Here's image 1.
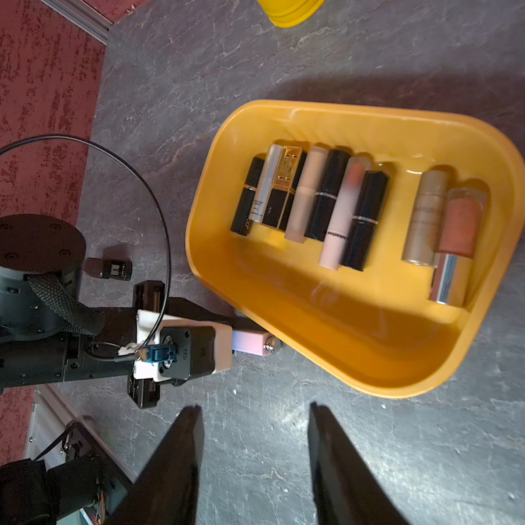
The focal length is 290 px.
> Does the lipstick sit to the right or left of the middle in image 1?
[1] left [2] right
[2]
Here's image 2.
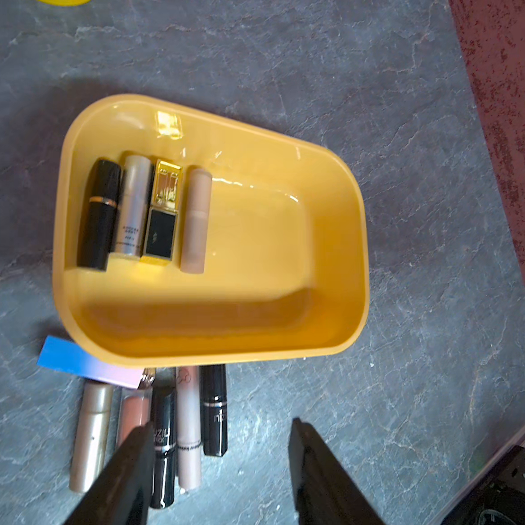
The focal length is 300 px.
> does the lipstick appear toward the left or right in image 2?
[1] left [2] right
[1]
